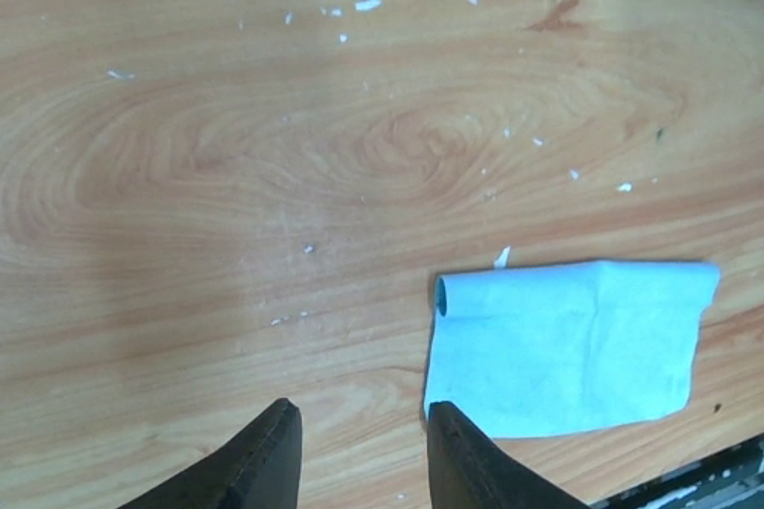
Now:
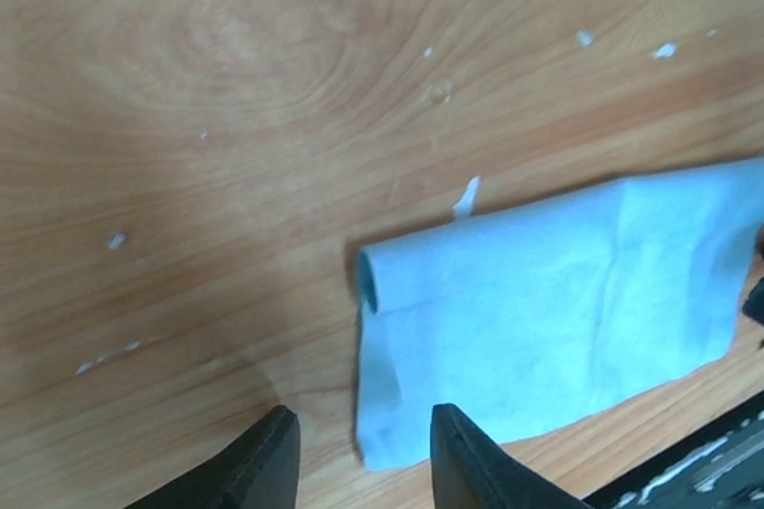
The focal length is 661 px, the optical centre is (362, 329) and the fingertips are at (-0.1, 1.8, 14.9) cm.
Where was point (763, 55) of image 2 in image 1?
[691, 198]
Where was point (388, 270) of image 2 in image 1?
[454, 292]
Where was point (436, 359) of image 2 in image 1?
[477, 361]
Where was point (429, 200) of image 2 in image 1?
[480, 255]
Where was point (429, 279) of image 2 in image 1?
[478, 303]
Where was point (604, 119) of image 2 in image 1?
[588, 223]
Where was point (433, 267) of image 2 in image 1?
[481, 296]
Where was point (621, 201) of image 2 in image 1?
[600, 274]
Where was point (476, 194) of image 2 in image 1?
[508, 257]
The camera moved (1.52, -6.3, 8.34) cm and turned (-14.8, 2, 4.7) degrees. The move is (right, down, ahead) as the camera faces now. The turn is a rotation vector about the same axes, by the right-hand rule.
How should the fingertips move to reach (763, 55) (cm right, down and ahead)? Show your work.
In image 1: (691, 198)
Lens distortion: small
With the camera's turn undone = (691, 198) rotated by (14.8, -2, -4.7) degrees = (672, -18)
Shift in x = 672 - 763 = -91 px
Pixels from centre = 672 - 362 = 310 px
Depth = (focal length · move right - pixels from centre · move ahead) / shift = (661 · 1.52 - 310 · 8.34) / (-91) = (1004.72 - 2585.4) / (-91) = -1580.68 / (-91) = 17.4 cm
Right of the camera ≈ 10.7 cm
Down from the camera ≈ -7.4 cm
From the fingertips = (right, down, depth) - fingertips = (10.7, -7.4, 17.4) - (-0.1, 1.8, 14.9) = (10.8, -9.2, 2.5) cm
Between the fingers? no
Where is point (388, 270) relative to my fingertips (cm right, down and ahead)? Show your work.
In image 1: (454, 292)
Lens distortion: small
With the camera's turn undone = (454, 292) rotated by (14.8, -2, -4.7) degrees = (424, 108)
Shift in y = 108 - 270 = -162 px
Pixels from centre = 108 - 329 = -221 px
Depth = (focal length · move down - pixels from centre · move ahead) / shift = (661 · (-6.3) - (-221) · 8.34) / (-162) = (-4164.3 - (-1843.14)) / (-162) = -2321.16 / (-162) = 14.3 cm
Right of the camera = (x - centre x) · depth / focal length = (388 - 362) · 14.3 / 661 = 0.6 cm
Down from the camera = (y - centre y) · depth / focal length = (270 - 329) · 14.3 / 661 = -1.3 cm
From the fingertips = (right, down, depth) - fingertips = (0.6, -1.3, 14.3) - (-0.1, 1.8, 14.9) = (0.7, -3.1, -0.6) cm
Between the fingers? no
